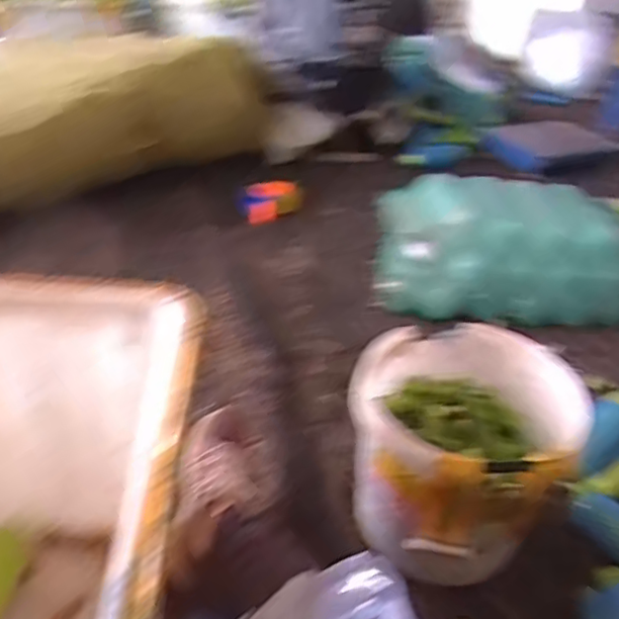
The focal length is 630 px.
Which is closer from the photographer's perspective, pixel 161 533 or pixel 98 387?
pixel 161 533

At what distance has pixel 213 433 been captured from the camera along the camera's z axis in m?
0.854

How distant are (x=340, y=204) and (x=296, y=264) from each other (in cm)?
27.7

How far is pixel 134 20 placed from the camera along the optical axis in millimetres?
2124

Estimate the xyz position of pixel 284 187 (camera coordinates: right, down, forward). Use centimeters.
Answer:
(-6.3, -31.1, 160.7)

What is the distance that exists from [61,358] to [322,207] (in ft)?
3.743

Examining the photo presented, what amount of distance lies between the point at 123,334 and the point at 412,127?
162.1cm

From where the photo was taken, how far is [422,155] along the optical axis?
6.995 ft

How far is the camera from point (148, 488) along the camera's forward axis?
17.59 inches

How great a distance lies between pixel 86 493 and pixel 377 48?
4.893 ft

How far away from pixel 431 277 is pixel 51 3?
1.632 meters

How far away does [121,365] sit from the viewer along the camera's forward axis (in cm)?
68.9

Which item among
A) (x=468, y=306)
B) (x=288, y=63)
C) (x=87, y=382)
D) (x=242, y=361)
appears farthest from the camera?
(x=288, y=63)

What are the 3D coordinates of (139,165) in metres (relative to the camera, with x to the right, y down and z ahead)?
(-0.483, -0.409, 1.788)

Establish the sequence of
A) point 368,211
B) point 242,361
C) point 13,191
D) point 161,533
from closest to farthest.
point 161,533
point 242,361
point 368,211
point 13,191

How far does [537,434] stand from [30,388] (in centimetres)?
64.6

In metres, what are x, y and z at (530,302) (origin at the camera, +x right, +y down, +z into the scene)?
(0.444, -0.013, 1.267)

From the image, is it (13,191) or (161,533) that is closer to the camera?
(161,533)

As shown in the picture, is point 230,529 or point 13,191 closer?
point 230,529

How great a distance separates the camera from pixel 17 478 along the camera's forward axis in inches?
29.93

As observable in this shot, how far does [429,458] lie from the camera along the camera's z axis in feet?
2.229

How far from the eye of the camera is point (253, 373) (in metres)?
1.121

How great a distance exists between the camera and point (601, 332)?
49.29 inches
